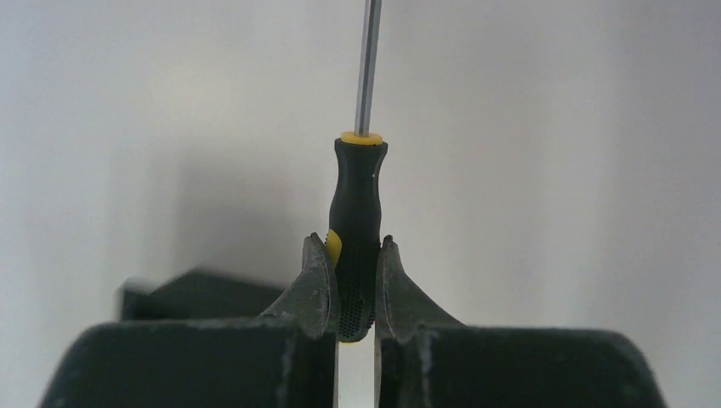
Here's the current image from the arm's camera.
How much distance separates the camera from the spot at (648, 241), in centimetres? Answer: 27.8 centimetres.
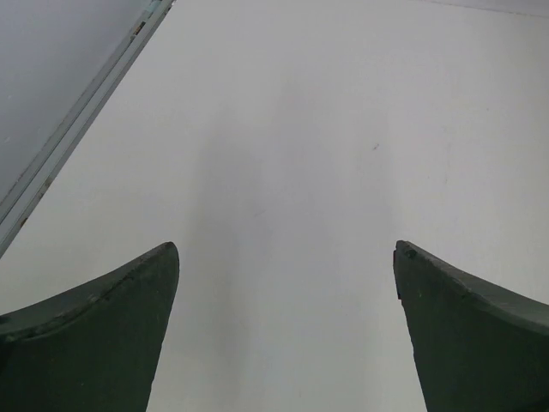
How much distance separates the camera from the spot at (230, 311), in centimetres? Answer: 23.1 centimetres.
